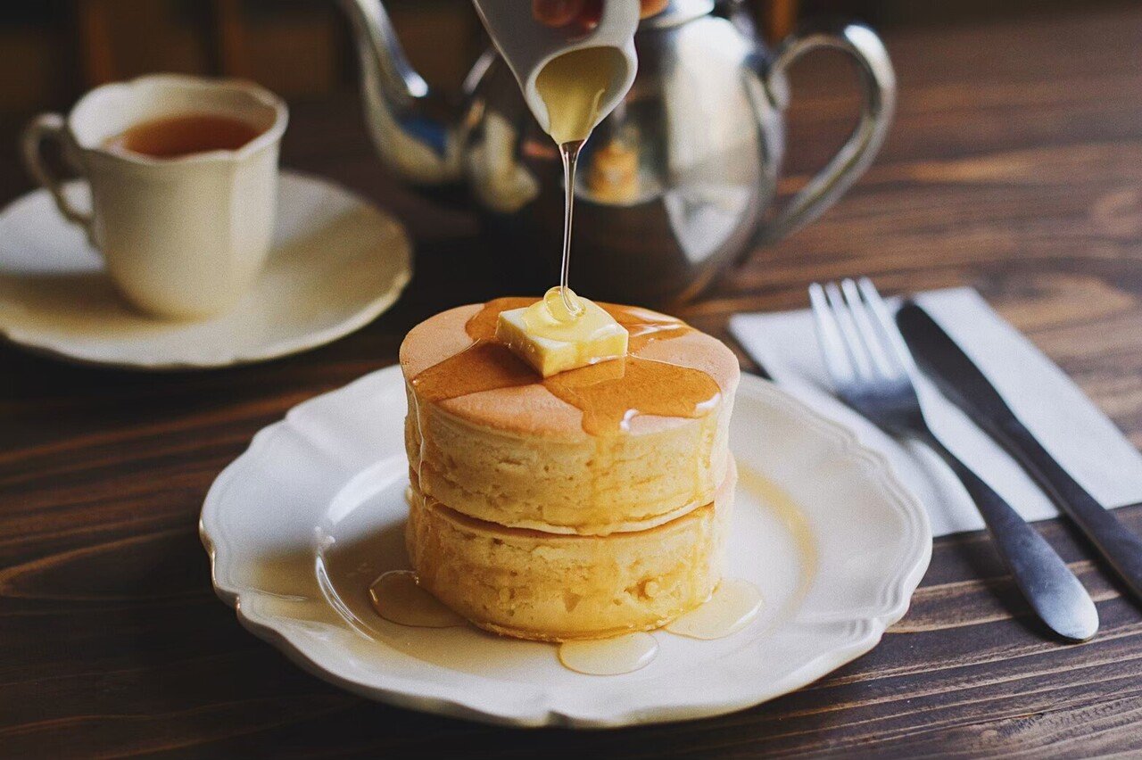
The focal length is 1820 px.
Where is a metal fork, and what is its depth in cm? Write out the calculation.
Position in the image: (901, 415)
Opposite edges: (812, 285), (1089, 637)
Size in the image = √((1089 - 812)² + (637 - 285)²) = 448 px
Actual size ≈ 17.0 cm
Depth = focal length × actual size / size in the image = 1820 × 17.0 / 448 = 69.1 cm
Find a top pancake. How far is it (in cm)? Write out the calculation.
Position in the image: (537, 397)
Opposite edges: (404, 375), (735, 384)
Size in the image = √((735 - 404)² + (384 - 375)²) = 331 px
Actual size ≈ 10.2 cm
Depth = focal length × actual size / size in the image = 1820 × 10.2 / 331 = 56.1 cm
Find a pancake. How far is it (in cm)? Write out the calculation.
Position in the image: (566, 425)
Opposite edges: (409, 417), (726, 433)
Size in the image = √((726 - 409)² + (433 - 417)²) = 317 px
Actual size ≈ 9.6 cm
Depth = focal length × actual size / size in the image = 1820 × 9.6 / 317 = 55.1 cm
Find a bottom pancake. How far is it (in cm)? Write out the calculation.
Position in the image: (567, 569)
Opposite edges: (417, 569), (721, 569)
Size in the image = 721 - 417 = 304 px
Actual size ≈ 9.3 cm
Depth = focal length × actual size / size in the image = 1820 × 9.3 / 304 = 55.7 cm
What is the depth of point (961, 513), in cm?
62.4
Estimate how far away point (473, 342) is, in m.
0.577
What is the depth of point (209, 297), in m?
0.728
